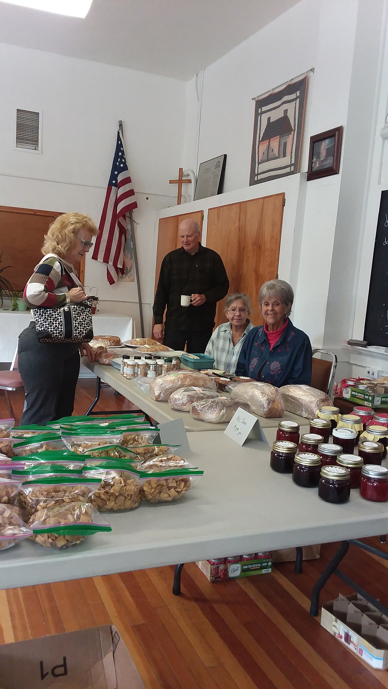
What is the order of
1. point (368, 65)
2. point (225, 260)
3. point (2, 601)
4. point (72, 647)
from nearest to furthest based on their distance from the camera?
1. point (72, 647)
2. point (2, 601)
3. point (368, 65)
4. point (225, 260)

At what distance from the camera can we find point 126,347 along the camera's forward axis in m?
3.17

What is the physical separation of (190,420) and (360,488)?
2.41 ft

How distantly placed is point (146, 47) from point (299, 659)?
5.65 meters

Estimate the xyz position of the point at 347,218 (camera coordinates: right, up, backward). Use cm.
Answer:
(109, 90, -354)

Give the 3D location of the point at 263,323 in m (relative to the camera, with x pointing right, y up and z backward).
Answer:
(0.59, 0.18, -4.22)

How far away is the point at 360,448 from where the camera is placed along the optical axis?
48.8 inches

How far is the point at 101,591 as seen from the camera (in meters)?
2.00

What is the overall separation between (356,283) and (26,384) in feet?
8.06

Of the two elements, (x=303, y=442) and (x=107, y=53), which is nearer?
(x=303, y=442)

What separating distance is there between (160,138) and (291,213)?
313 centimetres

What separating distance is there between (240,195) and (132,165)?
7.29 ft

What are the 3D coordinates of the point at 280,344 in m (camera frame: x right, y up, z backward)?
(0.45, 0.00, -2.58)

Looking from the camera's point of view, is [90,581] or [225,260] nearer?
[90,581]

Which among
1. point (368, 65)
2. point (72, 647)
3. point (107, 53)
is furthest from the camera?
point (107, 53)

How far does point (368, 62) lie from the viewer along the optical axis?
3.41 m

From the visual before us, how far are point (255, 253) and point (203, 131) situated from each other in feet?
7.72

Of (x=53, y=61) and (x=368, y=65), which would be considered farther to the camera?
(x=53, y=61)

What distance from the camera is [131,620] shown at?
1819 mm

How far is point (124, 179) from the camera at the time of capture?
5.90m

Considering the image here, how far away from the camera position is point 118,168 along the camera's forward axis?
591 cm

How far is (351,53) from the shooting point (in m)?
3.37

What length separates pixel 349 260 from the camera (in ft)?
11.9
